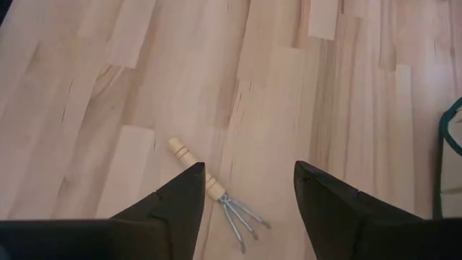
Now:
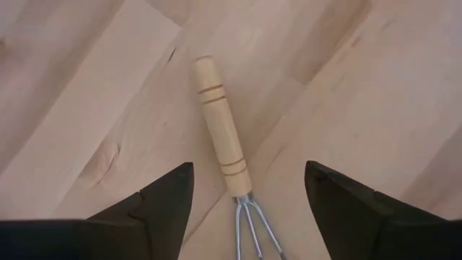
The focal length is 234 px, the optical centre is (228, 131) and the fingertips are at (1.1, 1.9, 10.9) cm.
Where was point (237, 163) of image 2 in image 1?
[210, 180]
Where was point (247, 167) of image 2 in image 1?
[217, 180]
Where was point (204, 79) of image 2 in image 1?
[175, 146]
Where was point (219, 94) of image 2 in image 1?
[185, 150]
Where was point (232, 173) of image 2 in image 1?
[210, 186]
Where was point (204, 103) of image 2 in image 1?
[180, 157]
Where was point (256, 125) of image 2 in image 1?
[212, 159]
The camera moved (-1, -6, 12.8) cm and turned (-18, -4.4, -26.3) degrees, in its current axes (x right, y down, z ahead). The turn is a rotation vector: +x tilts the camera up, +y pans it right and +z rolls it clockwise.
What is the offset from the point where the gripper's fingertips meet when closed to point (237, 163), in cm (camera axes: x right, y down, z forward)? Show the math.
Match in image 1: (210, 180)
Lens distortion: small
Corrected for the turn = (210, 180) rotated by (18, 4.4, 26.3) degrees = (225, 99)
Parallax in y = 99 - 163 = -64 px
Pixels from centre = 99 - 131 = -32 px
Depth = (focal length * move down - pixels from centre * move ahead) / parallax = (234 * (-6) - (-32) * 12.8) / (-64) = (-1404 - (-409.6)) / (-64) = -994.4 / (-64) = 15.5 cm
Right of the camera = (x - centre x) * depth / focal length = (237 - 228) * 15.5 / 234 = 0.6 cm
Down from the camera = (y - centre y) * depth / focal length = (163 - 131) * 15.5 / 234 = 2.1 cm
Offset = (right, down, depth) - fingertips = (0.6, 2.1, 15.5) - (1.1, 1.9, 10.9) = (-0.5, 0.2, 4.6) cm
Would the fingertips close on that exact spot? no
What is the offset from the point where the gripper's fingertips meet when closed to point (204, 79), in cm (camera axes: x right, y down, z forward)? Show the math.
Match in image 1: (175, 146)
Lens distortion: small
Corrected for the turn = (175, 146) rotated by (18, 4.4, 26.3) degrees = (207, 52)
Parallax in y = 52 - 79 = -27 px
Pixels from centre = 52 - 131 = -79 px
Depth = (focal length * move down - pixels from centre * move ahead) / parallax = (234 * (-6) - (-79) * 12.8) / (-27) = (-1404 - (-1011.2)) / (-27) = -392.8 / (-27) = 14.5 cm
Right of the camera = (x - centre x) * depth / focal length = (204 - 228) * 14.5 / 234 = -1.5 cm
Down from the camera = (y - centre y) * depth / focal length = (79 - 131) * 14.5 / 234 = -3.2 cm
Offset = (right, down, depth) - fingertips = (-1.5, -3.2, 14.5) - (1.1, 1.9, 10.9) = (-2.6, -5.1, 3.6) cm
Would the fingertips close on that exact spot? no
